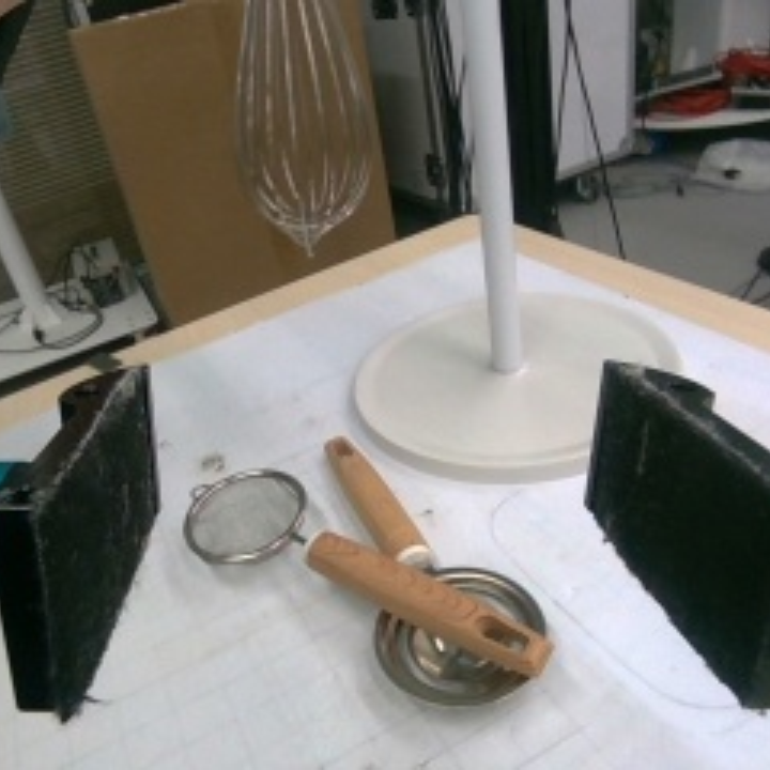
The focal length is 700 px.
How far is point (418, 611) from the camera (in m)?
0.297
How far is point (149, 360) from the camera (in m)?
0.647
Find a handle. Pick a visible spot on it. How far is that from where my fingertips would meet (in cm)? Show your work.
Where the fingertips would meet: at (357, 424), depth ~ 11.2 cm
Handle: at (421, 601), depth ~ 29.8 cm
Ahead = object depth - fingertip depth = 29.8 - 11.2 = 18.6 cm
Right of the fingertips ~ 4.2 cm
Down from the fingertips ~ 8.7 cm
Straight-line distance = sqrt(ahead**2 + right**2 + down**2) = sqrt(18.6**2 + 4.2**2 + 8.7**2) = 21.0 cm
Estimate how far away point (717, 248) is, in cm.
196.1
